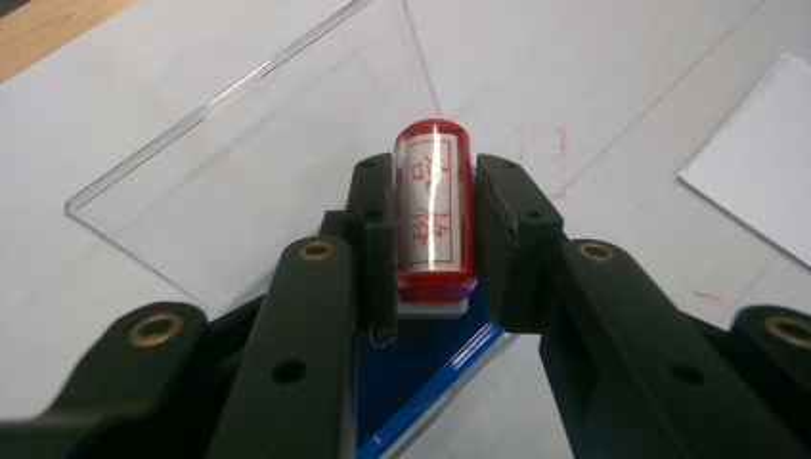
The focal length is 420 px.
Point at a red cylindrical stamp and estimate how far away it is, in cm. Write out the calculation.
Location: (435, 243)
Edges: (431, 119), (437, 302)
Size in the image = sqrt((437 - 431)^2 + (302 - 119)^2) = 183 px
Physical size ≈ 4.8 cm
Distance from the camera = focal length * physical size / size in the image = 420 * 4.8 / 183 = 11.0 cm
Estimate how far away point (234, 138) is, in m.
0.239
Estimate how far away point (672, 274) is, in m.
0.196
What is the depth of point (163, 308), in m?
0.066
